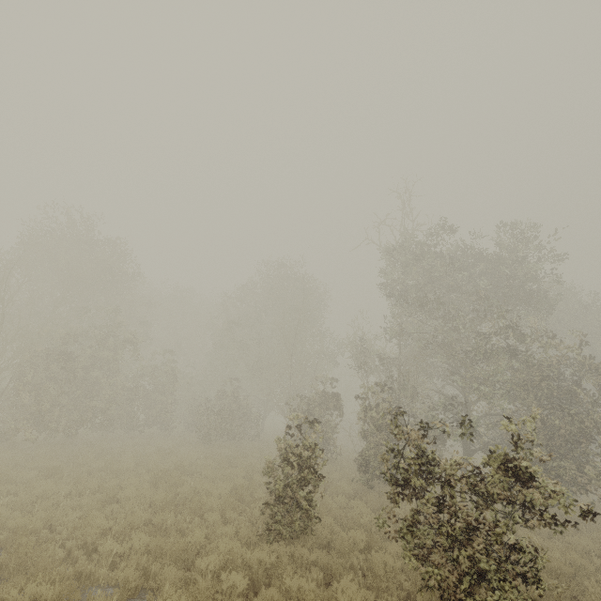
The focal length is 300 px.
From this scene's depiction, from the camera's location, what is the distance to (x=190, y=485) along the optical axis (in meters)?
11.5

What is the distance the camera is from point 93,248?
21.7m

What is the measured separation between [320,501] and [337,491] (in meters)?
2.60

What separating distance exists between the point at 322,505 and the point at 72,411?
1483cm

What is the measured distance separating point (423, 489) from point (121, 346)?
18.2m

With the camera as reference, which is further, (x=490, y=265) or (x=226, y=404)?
(x=226, y=404)

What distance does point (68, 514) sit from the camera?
8.02 metres

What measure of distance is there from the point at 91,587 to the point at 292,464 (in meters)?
4.30

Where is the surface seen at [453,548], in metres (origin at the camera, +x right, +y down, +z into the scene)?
(2.57, 4.18, 5.06)

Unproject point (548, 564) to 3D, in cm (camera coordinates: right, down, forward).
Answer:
(604, 643, 730)

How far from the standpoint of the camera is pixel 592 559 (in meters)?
8.45

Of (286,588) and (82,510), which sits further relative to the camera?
(82,510)

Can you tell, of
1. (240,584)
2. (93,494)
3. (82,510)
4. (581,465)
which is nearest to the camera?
(240,584)

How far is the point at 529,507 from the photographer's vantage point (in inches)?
192

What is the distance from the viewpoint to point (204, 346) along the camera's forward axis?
33.2 meters

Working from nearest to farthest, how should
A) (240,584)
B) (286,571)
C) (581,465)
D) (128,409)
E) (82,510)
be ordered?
(240,584) → (286,571) → (82,510) → (581,465) → (128,409)

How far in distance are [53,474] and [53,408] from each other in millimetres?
5955

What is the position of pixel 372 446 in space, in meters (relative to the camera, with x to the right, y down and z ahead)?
(3.04, 6.18, 12.73)

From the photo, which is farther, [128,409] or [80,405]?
[128,409]

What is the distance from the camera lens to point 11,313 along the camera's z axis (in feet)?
67.4

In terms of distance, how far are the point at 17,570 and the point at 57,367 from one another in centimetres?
1189

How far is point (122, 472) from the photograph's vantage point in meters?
12.4

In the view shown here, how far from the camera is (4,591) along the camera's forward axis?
15.4 ft
